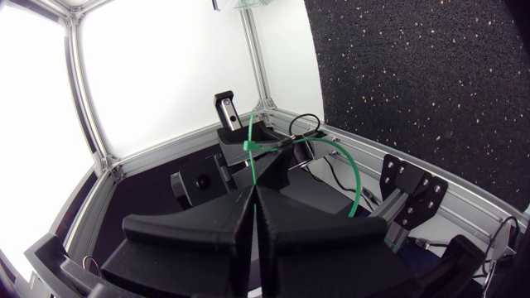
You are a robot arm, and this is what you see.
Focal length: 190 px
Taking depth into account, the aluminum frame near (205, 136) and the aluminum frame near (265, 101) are 29.8 cm apart.
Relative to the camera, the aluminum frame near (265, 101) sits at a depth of 81.2 cm.
